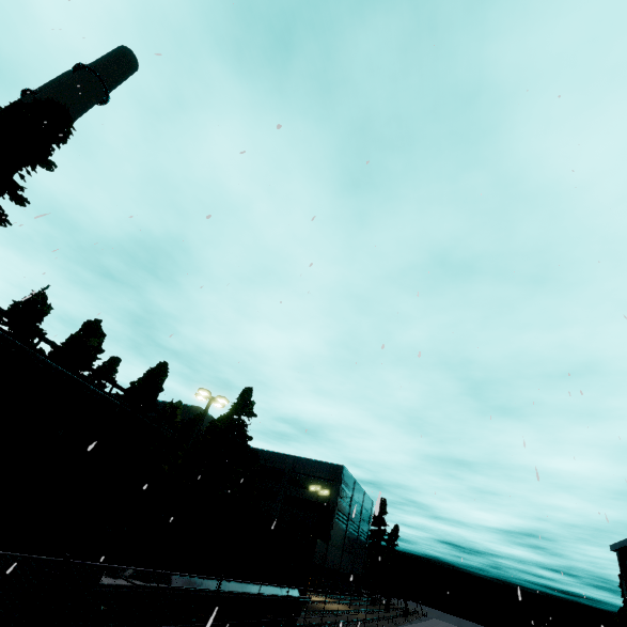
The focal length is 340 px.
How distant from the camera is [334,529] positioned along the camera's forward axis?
46.6 metres

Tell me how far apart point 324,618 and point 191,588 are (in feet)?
61.7

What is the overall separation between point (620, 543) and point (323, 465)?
40547mm

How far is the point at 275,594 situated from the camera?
1424 cm

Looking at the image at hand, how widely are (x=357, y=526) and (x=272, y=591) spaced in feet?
165

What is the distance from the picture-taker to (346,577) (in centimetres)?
5203

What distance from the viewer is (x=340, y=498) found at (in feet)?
160

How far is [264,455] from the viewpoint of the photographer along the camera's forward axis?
54478 mm

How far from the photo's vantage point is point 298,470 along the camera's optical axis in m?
51.3

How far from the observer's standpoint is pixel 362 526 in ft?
198

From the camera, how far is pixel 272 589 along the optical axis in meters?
14.3

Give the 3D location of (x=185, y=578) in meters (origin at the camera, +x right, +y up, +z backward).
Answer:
(-3.86, -8.10, -9.83)

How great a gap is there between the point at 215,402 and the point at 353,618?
2222 centimetres

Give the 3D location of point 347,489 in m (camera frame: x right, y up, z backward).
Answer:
(5.21, -28.05, -51.98)

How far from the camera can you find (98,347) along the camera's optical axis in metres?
33.6

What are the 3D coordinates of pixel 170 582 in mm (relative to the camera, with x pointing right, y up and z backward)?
(-4053, -7745, -9240)

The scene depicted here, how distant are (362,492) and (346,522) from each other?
9375 mm
